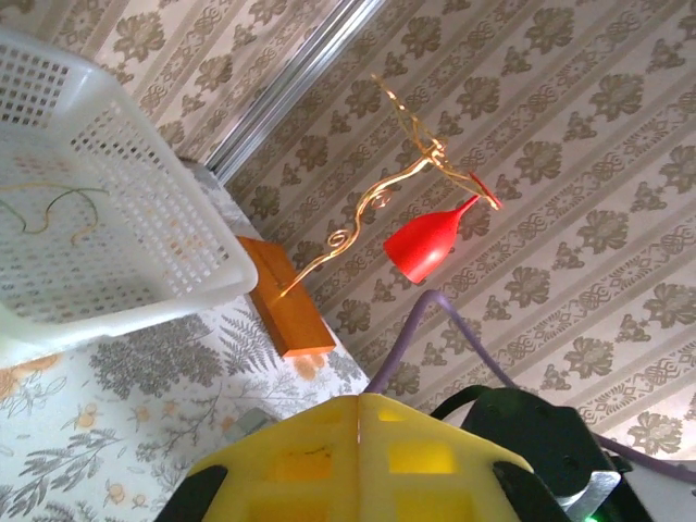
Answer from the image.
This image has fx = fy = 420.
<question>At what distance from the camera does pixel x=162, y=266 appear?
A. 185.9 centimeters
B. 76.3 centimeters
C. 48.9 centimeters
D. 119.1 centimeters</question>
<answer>C. 48.9 centimeters</answer>
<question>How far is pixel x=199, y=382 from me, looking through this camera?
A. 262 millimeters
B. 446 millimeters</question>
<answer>B. 446 millimeters</answer>
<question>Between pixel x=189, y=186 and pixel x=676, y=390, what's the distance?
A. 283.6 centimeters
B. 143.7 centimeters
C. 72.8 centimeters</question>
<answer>C. 72.8 centimeters</answer>
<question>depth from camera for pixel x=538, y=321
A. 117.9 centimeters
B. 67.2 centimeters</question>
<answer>B. 67.2 centimeters</answer>
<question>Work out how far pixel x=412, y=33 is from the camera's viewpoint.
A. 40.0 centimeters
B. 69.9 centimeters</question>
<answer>B. 69.9 centimeters</answer>
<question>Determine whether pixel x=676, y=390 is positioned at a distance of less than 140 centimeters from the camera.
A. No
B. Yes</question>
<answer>B. Yes</answer>
